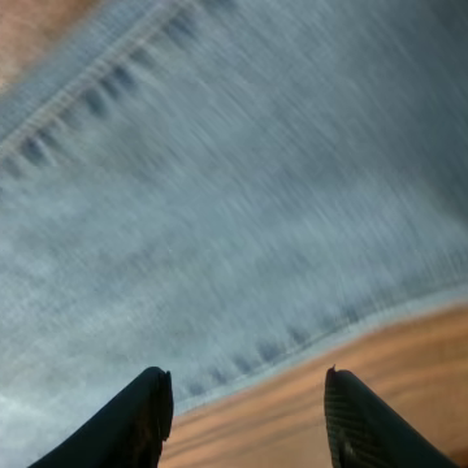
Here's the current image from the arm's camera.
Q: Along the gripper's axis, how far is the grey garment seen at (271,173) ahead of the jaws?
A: Roughly 2.6 in ahead of the tips.
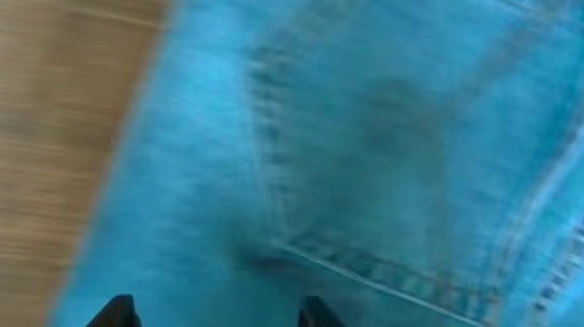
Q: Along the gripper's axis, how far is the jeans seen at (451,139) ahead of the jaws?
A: Roughly 6.8 in ahead of the tips.
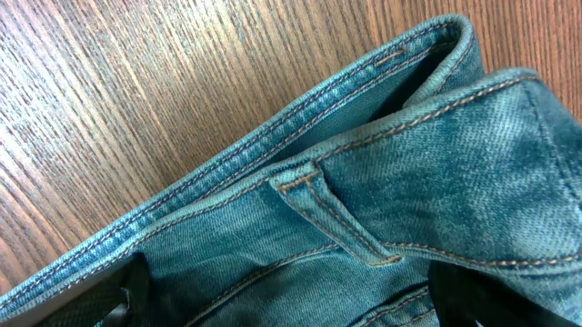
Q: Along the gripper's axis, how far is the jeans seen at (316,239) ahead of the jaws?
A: Roughly 0.4 in ahead of the tips.
